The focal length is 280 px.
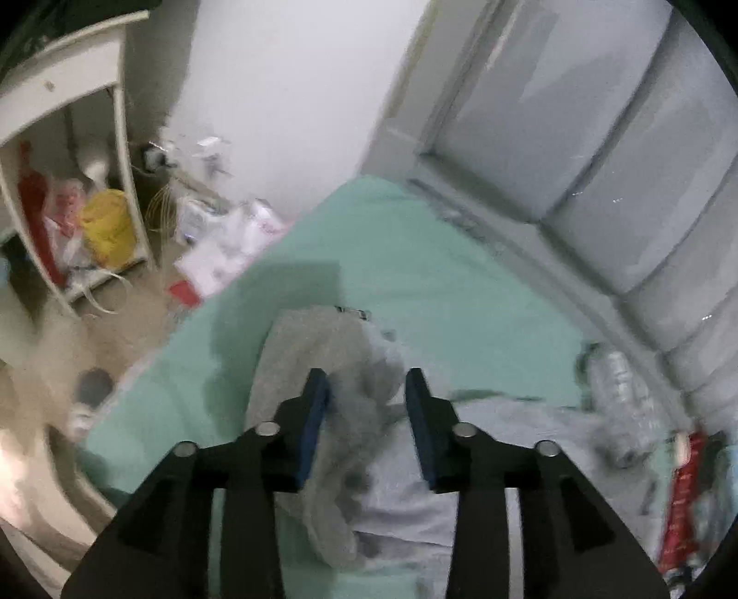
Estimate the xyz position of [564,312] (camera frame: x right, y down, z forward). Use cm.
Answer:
(28.4, 1.3, 33.2)

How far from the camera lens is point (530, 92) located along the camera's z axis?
0.188m

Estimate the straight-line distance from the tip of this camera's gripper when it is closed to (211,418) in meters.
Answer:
0.105

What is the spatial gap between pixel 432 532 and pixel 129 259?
0.957 metres

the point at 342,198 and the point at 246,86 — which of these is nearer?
the point at 342,198

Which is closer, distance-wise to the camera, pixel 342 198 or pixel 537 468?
pixel 537 468

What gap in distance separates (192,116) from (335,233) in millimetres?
582

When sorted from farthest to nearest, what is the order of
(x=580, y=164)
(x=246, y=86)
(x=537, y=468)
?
(x=246, y=86), (x=580, y=164), (x=537, y=468)

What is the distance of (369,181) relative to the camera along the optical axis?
30.4 centimetres

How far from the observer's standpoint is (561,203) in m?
0.246

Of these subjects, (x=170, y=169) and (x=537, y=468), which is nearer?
(x=537, y=468)

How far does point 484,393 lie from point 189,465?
23.3 cm

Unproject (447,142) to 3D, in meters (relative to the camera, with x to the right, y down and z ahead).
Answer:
(0.092, -0.183, 0.275)

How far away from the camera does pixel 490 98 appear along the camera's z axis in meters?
0.215

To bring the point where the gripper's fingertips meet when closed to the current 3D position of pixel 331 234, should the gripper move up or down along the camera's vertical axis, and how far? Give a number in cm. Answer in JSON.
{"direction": "up", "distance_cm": 9.7}

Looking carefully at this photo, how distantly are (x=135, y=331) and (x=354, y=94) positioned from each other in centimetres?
81.3

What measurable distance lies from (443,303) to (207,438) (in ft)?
0.744

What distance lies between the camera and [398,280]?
252 millimetres

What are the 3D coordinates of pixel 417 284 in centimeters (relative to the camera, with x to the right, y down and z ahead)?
(4.8, -1.7, 26.0)

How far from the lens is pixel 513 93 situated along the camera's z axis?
0.198m

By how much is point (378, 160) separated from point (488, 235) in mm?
169

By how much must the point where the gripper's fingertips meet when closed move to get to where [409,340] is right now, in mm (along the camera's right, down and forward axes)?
(36, -4, 97)

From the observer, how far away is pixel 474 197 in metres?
0.308

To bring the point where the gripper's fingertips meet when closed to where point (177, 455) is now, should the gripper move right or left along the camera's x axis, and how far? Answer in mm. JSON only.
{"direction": "left", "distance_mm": 56}

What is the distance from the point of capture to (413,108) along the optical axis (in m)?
0.264

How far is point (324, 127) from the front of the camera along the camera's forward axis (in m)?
0.363

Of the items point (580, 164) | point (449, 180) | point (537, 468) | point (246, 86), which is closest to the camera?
point (537, 468)
